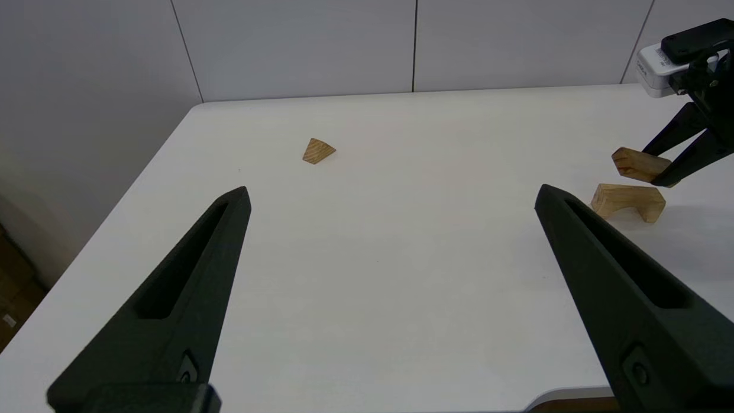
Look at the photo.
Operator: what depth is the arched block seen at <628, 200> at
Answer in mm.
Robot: 400 mm
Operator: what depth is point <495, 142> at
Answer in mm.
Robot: 562 mm
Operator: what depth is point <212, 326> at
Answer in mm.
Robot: 82 mm
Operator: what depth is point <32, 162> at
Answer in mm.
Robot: 815 mm
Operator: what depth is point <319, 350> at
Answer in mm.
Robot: 311 mm
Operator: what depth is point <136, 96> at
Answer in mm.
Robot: 718 mm
